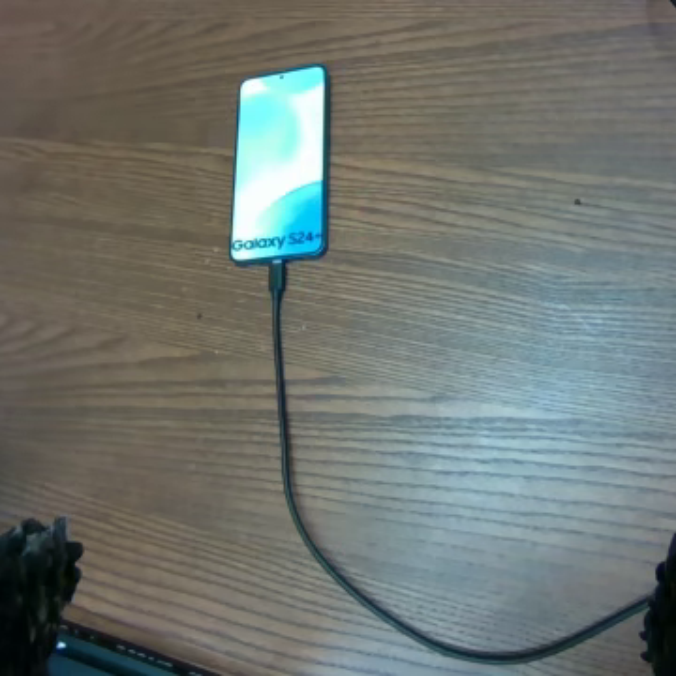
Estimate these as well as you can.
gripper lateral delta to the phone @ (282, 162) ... left: 2.7 inches
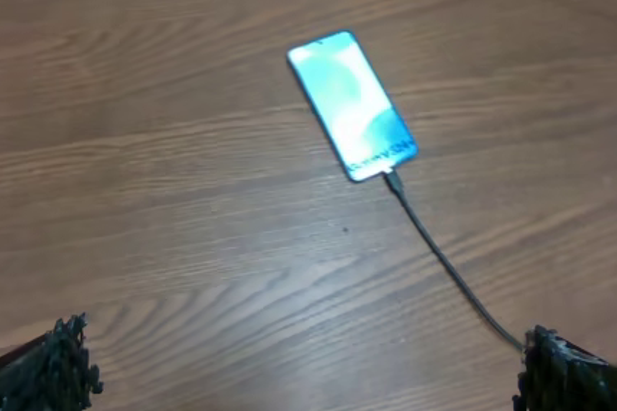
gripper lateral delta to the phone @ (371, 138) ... right: 2.4 inches
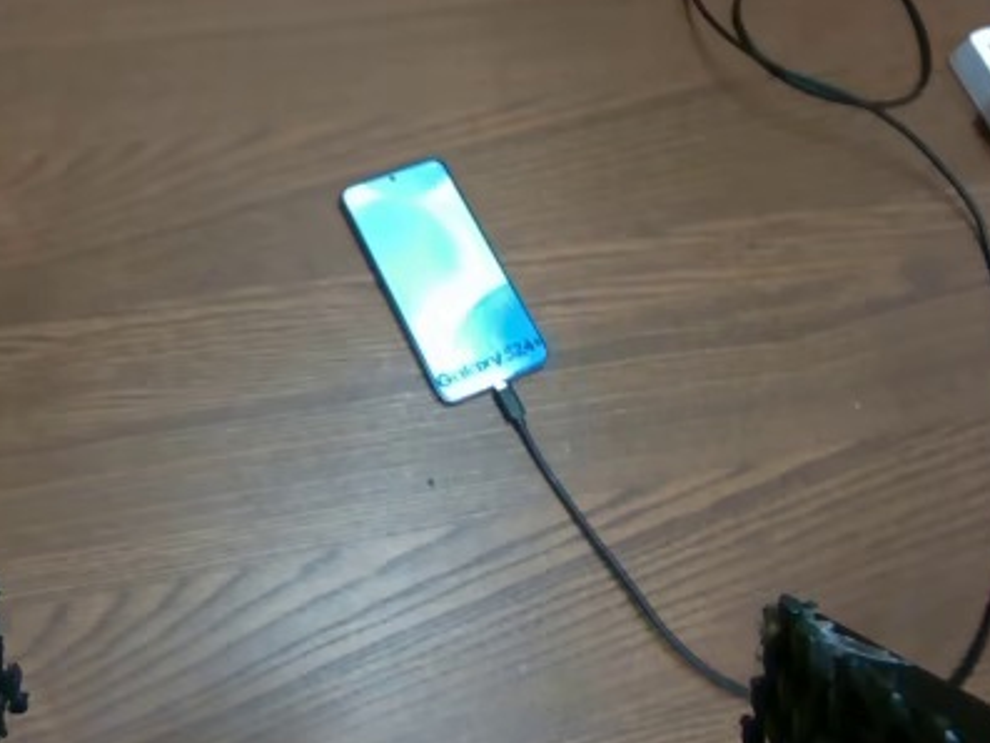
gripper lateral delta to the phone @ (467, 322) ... right: 1.9 inches
